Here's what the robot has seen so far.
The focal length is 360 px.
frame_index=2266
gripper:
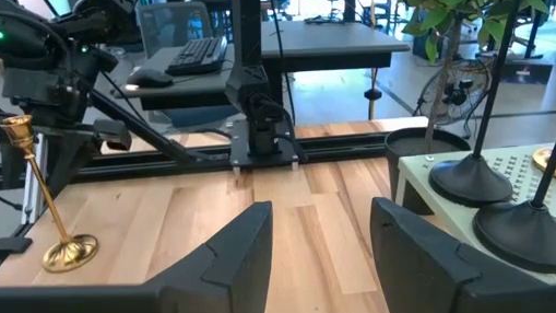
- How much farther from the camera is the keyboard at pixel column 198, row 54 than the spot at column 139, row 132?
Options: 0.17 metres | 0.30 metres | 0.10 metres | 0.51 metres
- 0.51 metres
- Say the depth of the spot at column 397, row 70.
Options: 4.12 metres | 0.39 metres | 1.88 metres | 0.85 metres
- 4.12 metres
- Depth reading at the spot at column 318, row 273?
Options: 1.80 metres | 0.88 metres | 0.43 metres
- 0.43 metres
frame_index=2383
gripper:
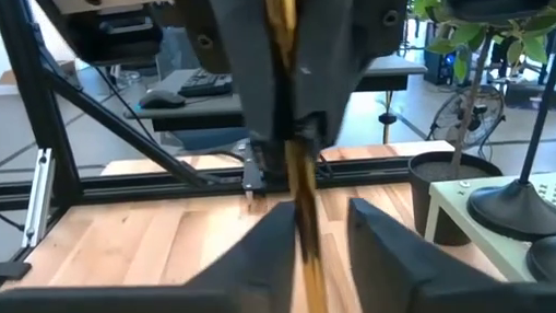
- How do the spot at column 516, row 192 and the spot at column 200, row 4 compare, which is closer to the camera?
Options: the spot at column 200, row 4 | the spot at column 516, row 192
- the spot at column 200, row 4
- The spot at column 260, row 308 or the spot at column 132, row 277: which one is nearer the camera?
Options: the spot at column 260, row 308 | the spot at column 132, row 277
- the spot at column 260, row 308
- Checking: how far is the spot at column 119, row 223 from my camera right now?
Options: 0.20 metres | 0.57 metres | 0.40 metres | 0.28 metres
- 0.57 metres
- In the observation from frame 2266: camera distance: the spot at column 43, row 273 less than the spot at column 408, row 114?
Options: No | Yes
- Yes
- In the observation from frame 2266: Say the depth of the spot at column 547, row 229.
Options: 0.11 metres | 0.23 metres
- 0.23 metres
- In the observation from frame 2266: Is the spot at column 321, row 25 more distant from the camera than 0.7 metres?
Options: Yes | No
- Yes
